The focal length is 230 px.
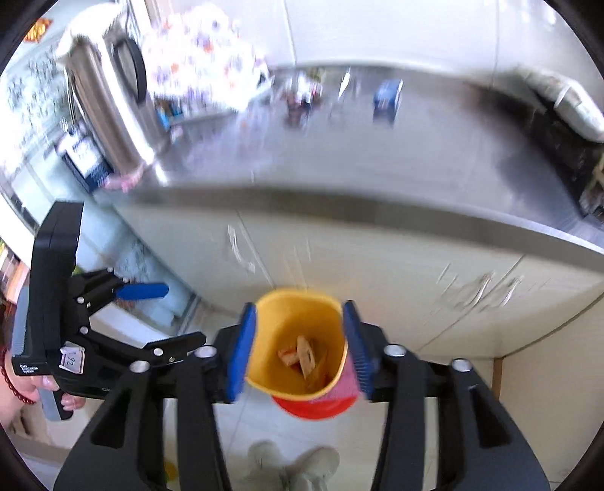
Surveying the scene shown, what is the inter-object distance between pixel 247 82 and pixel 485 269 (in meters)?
0.60

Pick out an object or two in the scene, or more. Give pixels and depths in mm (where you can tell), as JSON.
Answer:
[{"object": "steel jug", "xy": [113, 94]}, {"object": "bin", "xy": [287, 317], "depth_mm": 540}, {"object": "wrappers", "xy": [302, 357], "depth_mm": 557}, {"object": "blue box", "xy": [387, 96], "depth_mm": 314}]

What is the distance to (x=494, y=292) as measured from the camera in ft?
0.92

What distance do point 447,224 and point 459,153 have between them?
126mm

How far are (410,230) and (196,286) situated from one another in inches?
28.78

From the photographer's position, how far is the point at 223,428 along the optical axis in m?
0.68

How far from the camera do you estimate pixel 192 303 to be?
3.239ft

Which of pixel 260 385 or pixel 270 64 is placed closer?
pixel 260 385

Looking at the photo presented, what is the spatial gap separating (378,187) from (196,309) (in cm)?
101.6

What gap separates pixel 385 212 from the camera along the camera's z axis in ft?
0.72

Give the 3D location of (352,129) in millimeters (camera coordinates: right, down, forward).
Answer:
(74, -172, 300)

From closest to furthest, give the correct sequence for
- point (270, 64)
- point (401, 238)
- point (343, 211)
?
point (343, 211) < point (401, 238) < point (270, 64)

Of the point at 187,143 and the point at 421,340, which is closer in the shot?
the point at 187,143

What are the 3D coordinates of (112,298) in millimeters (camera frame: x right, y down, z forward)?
(-171, 46, 156)

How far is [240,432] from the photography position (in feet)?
2.18

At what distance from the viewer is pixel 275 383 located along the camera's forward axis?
511mm

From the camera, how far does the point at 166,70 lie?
381 millimetres

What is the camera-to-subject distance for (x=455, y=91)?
418 millimetres
